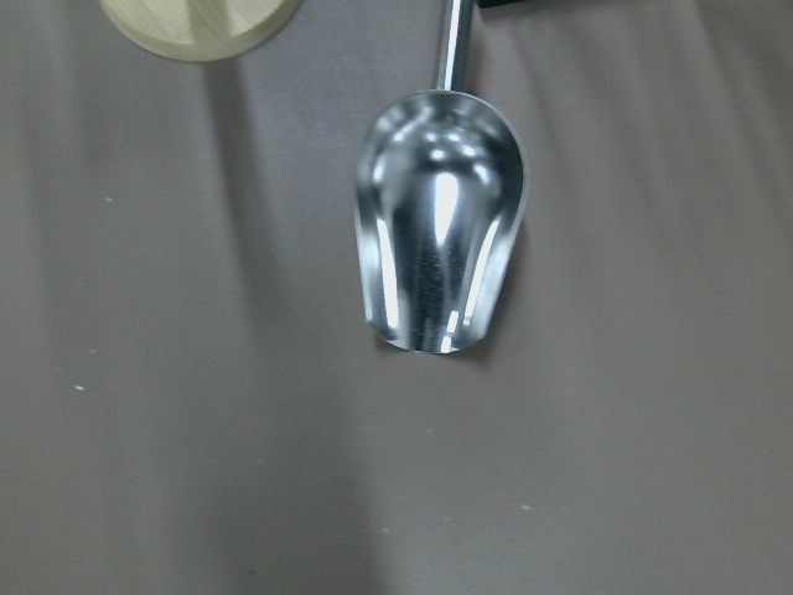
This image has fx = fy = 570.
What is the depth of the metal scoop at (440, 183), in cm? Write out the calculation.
True size ≈ 18.5 cm
Edge pixels: (436, 352), (445, 31)
Apparent size = √((445 − 436)² + (352 − 31)²) = 321 px
Depth = focal length × true size ÷ apparent size = 570 × 18.5 ÷ 321 = 32.9 cm
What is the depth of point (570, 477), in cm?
33.3
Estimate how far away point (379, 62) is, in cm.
37.3
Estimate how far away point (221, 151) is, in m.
0.367
